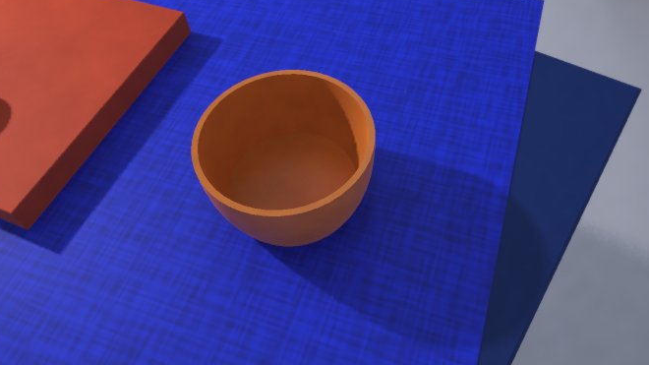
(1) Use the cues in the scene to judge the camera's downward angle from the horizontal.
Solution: 56 deg.
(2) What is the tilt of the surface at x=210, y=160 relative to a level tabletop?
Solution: 82 deg.
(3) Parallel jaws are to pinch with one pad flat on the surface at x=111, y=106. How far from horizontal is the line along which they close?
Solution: 1 deg.
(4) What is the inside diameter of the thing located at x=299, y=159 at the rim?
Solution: 0.094 m.
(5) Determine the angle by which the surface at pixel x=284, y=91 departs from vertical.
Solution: 4 deg.
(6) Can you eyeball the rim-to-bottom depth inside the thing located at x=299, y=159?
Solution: 0.047 m.
